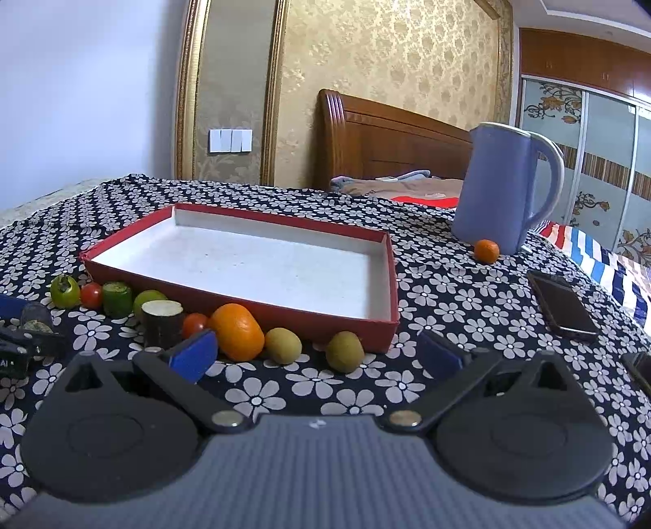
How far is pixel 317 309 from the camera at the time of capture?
0.28 m

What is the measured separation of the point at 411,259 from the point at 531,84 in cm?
365.8

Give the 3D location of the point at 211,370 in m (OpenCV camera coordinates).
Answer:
(-0.072, 0.076, 0.188)

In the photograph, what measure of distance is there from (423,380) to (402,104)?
1741 mm

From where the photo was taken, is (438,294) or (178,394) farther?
(438,294)

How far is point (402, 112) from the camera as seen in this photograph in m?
1.53

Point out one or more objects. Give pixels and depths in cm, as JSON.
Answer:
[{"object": "kiwi-like fruit", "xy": [345, 351], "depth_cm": 20.9}, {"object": "small tangerine", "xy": [486, 250], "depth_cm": 42.3}, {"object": "dark phone", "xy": [563, 305], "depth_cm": 29.9}, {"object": "blue jug", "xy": [504, 187], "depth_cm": 45.1}]

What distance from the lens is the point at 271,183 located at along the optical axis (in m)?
1.25

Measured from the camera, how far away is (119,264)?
0.31m

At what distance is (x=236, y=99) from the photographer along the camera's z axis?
3.370 feet

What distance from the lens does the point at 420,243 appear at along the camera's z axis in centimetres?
48.2

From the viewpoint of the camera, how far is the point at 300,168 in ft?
4.43

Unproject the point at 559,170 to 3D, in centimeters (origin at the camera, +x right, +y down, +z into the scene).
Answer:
(41.8, -15.1, 38.1)

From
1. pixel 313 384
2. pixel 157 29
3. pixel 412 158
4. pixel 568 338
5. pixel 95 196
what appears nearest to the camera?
pixel 313 384

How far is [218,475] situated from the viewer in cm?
3.9

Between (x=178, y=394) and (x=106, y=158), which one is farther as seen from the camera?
(x=106, y=158)

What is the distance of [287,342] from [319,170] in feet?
4.04

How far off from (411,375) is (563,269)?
0.47m
